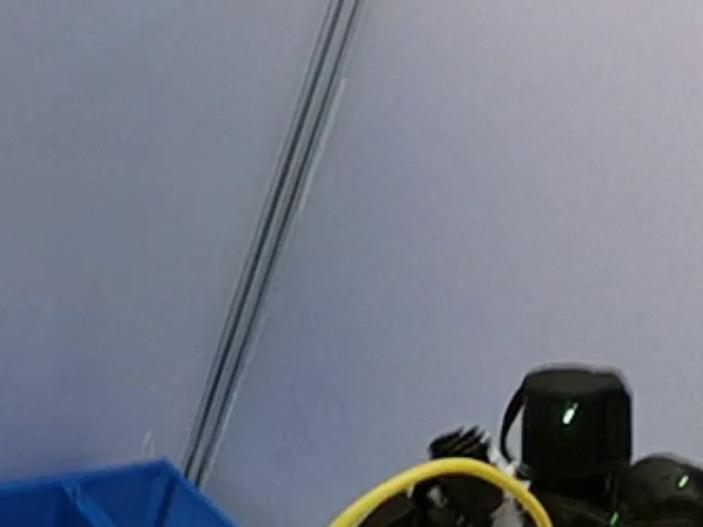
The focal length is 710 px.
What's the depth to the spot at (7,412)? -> approx. 70.0 centimeters
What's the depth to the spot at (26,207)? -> approx. 63.0 centimeters
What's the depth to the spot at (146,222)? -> approx. 77.2 centimeters
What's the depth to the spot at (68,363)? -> approx. 75.1 centimeters
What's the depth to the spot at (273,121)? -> approx. 88.5 centimeters
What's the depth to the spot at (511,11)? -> approx. 79.4 centimeters
